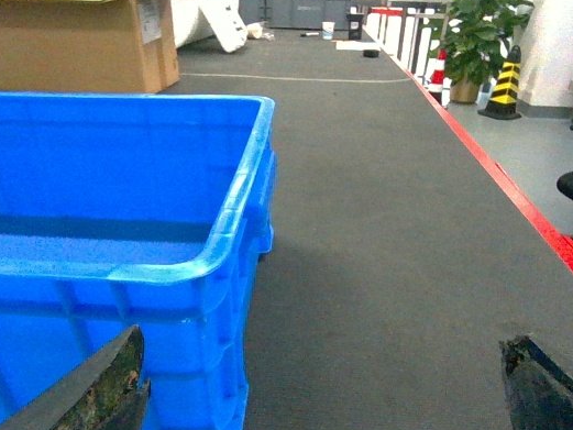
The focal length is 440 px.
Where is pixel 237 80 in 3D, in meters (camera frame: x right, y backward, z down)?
(-0.160, -1.450, -0.434)

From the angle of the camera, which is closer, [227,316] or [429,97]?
[227,316]

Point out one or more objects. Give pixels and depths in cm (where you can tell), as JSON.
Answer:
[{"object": "box", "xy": [53, 340], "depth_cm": 22.8}, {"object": "yellow-black cone", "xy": [503, 81]}, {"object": "potted plant", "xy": [483, 21]}]

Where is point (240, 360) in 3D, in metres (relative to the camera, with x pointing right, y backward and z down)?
(-0.032, -0.304, 0.102)

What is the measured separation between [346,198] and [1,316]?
0.514m

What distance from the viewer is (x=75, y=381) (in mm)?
76

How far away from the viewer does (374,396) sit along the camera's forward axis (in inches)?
13.29

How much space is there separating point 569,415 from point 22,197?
608mm

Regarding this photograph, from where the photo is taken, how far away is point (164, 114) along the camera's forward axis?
19.04 inches

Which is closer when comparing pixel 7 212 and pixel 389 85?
pixel 7 212

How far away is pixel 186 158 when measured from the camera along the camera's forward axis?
19.98 inches

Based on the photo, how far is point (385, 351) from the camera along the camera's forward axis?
0.382 m

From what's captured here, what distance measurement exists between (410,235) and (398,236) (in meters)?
0.017

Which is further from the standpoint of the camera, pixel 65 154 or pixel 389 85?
pixel 389 85

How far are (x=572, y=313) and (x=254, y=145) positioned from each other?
13.84 inches

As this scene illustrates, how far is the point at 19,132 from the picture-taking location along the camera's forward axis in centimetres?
50.4

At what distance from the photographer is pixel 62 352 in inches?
9.14

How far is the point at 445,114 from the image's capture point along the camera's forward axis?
3.621 feet
